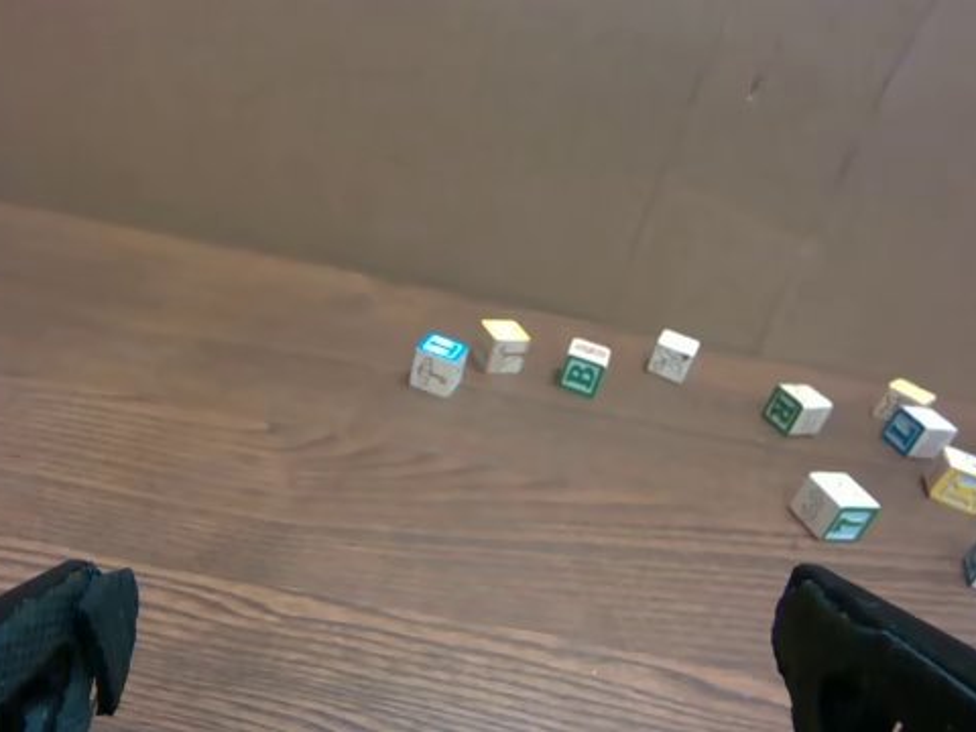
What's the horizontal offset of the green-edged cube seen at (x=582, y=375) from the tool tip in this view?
Lining my fingers up with the green-edged cube seen at (x=582, y=375) takes a sideways move of 0.115 meters right.
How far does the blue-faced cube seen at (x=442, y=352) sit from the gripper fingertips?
The distance from the fingertips to the blue-faced cube seen at (x=442, y=352) is 0.362 meters.
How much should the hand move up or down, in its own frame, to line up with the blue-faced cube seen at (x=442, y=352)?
The TCP, moving up or down in the gripper frame to center on the blue-faced cube seen at (x=442, y=352), needs to go 0.118 meters down.
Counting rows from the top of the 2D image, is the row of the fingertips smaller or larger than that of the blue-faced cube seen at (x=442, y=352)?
The row number is larger for the fingertips.
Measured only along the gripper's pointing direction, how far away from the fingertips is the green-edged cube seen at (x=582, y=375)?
The forward distance from the fingertips along the approach axis to the green-edged cube seen at (x=582, y=375) is 0.375 meters.
